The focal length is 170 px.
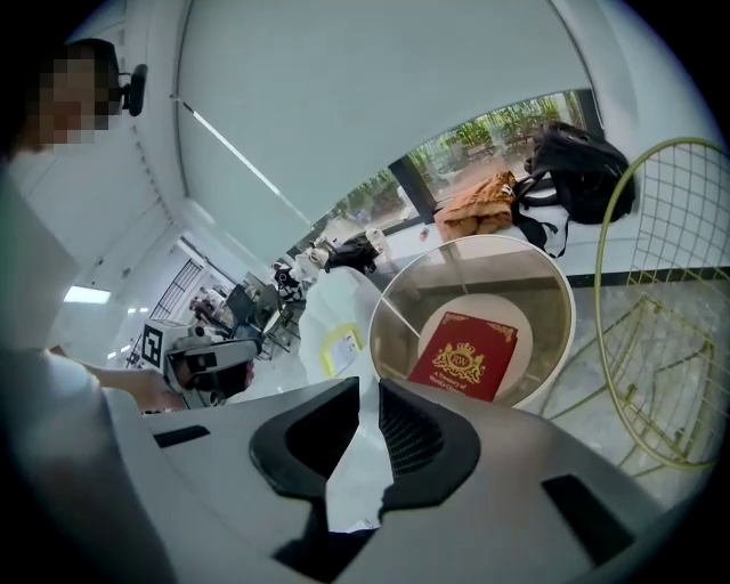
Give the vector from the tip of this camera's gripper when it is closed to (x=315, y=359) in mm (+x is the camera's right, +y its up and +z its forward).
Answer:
(-346, -409, 1042)

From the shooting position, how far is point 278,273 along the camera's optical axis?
6.581ft

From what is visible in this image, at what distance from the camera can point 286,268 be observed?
1.99 m

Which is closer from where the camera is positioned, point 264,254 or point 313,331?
point 313,331

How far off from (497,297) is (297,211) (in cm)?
141.5

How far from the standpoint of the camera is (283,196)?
1143mm

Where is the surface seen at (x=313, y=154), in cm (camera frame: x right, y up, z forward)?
(-28.6, 76.8, 76.7)

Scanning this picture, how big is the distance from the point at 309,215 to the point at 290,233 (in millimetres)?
439

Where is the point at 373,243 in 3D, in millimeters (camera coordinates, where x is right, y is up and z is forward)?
(48, 296, 970)

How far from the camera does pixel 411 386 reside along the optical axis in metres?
0.09

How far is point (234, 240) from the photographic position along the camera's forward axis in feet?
7.53

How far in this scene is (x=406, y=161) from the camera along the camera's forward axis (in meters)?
0.71

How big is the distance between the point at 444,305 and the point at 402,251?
0.37 metres

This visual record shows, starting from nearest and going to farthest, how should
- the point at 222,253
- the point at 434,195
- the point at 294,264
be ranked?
the point at 434,195 → the point at 294,264 → the point at 222,253

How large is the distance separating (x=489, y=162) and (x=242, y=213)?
2.24 meters

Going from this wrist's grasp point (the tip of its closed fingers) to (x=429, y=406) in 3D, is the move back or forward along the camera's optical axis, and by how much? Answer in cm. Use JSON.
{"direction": "back", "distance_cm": 3.8}

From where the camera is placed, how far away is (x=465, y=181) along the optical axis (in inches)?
29.79

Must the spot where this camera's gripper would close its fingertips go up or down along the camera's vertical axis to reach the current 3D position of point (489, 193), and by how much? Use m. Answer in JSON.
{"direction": "up", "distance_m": 0.446}

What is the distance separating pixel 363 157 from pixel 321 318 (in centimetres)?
103.8

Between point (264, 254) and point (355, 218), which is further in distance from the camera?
point (264, 254)

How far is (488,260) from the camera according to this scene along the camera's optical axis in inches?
22.74

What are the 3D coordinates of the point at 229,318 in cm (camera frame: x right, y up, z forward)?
(-350.0, -62.5, 375.2)

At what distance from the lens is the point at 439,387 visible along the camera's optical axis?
29.9 centimetres

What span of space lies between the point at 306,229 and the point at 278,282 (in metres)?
0.96

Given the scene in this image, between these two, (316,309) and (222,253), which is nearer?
(316,309)

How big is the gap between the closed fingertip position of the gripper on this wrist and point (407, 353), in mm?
642

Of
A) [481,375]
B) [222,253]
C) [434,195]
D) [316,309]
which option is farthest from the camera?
[222,253]
